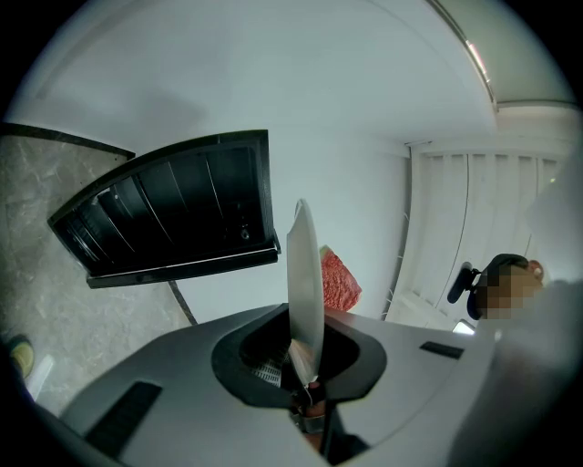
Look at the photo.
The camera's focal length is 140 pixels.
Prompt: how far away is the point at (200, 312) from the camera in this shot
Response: approximately 113.0 cm

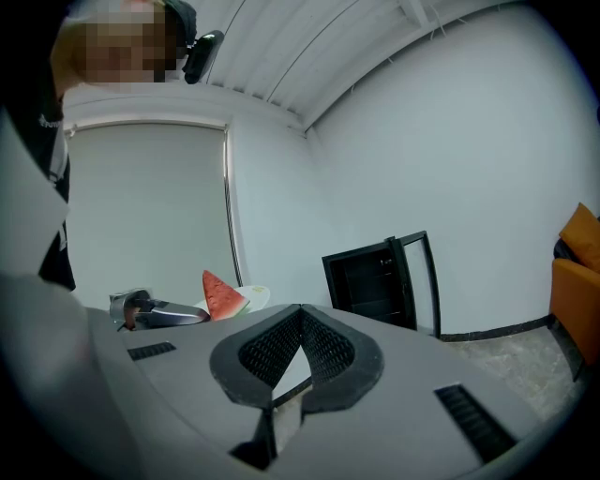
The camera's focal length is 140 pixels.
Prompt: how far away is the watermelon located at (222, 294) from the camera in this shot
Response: approximately 16.2 cm

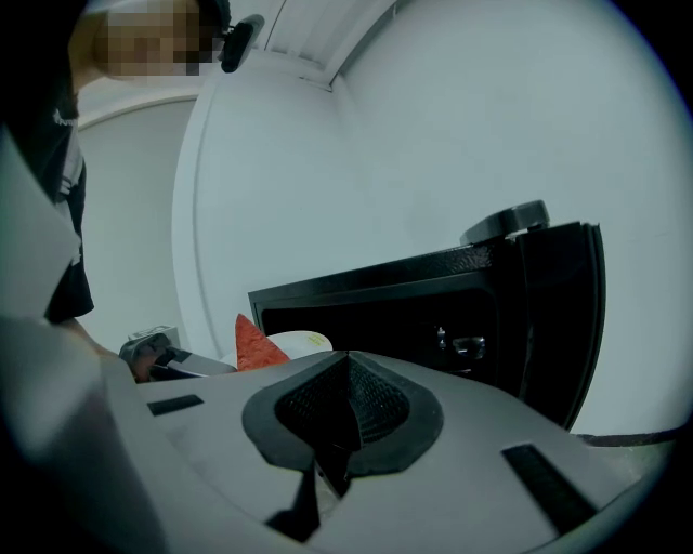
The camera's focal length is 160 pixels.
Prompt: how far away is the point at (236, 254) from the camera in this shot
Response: approximately 59.0 cm

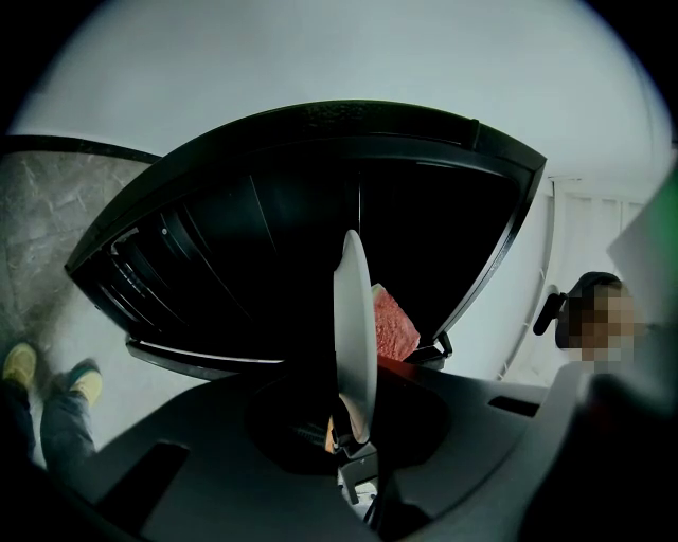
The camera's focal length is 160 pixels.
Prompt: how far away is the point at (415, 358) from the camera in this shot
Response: approximately 25.0 cm

